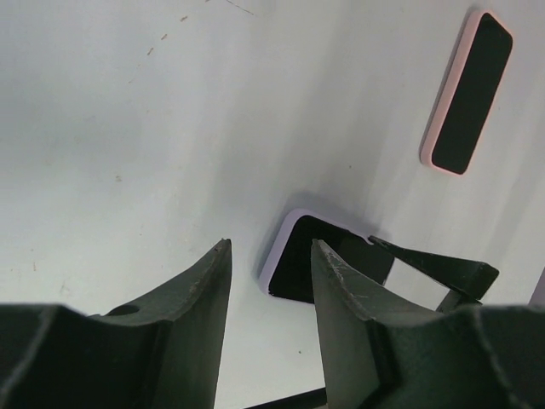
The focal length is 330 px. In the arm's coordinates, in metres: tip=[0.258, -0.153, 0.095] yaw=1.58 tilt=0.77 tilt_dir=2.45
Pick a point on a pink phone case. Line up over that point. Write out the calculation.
Pink phone case: pixel (470, 30)
Spot straight below the gripper: (203, 199)
Gap right in the image ≈ 0.260 m
Gap up in the image ≈ 0.122 m
Image right, in the arm's axes = (cos(yaw), sin(yaw)) = (cos(1.58), sin(1.58)) = (-0.009, 1.000)
Image up, in the arm's axes = (-sin(yaw), cos(yaw)) = (-1.000, -0.009)
Move = gap right × image right + gap up × image up = 0.260 × (-0.009, 1.000) + 0.122 × (-1.000, -0.009) = (-0.124, 0.259) m
Target = tip + move = (0.258, -0.153) + (-0.124, 0.259) = (0.134, 0.106) m
Distance to move = √((-0.124)² + 0.259²) = 0.287 m
Lined up before moving (within 0.02 m)? 0.287 ≥ 0.02, so no
